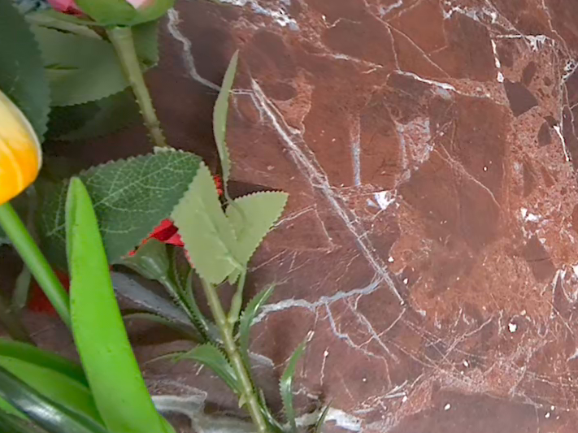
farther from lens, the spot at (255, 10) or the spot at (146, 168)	the spot at (255, 10)
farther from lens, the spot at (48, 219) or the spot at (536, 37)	the spot at (536, 37)
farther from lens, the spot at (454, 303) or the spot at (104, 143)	the spot at (454, 303)
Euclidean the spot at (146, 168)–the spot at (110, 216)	2cm
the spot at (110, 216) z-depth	22cm
